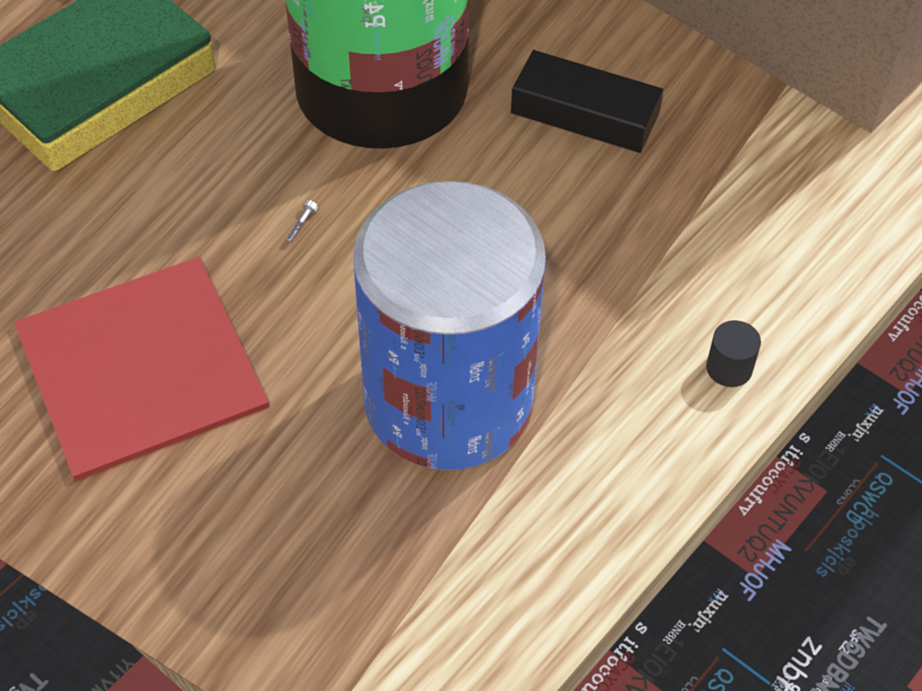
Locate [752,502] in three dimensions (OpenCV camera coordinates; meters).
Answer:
(0.266, 0.143, 1.434)

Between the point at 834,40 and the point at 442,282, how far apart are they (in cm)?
28.2

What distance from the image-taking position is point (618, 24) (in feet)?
2.715

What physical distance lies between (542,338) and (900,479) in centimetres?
83.3

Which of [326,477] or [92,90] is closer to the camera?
[326,477]

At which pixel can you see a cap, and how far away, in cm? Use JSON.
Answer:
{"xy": [733, 353], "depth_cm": 68.3}

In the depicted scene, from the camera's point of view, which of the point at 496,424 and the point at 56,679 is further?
the point at 56,679

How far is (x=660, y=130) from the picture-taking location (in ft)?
2.576

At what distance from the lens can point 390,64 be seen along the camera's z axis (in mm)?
729

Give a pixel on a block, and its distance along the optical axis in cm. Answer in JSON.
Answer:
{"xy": [586, 100], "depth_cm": 77.0}

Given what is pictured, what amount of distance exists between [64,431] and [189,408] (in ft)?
0.176

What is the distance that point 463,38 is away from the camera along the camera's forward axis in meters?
0.755

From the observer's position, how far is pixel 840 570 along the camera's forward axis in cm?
139.6

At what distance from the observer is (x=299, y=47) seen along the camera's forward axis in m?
0.747

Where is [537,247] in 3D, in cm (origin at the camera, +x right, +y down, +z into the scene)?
(2.9, -3.8, 60.4)

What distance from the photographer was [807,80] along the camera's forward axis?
79.3 centimetres

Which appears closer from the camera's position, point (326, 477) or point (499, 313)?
point (499, 313)

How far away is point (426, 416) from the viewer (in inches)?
25.00

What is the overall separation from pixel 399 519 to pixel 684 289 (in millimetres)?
178
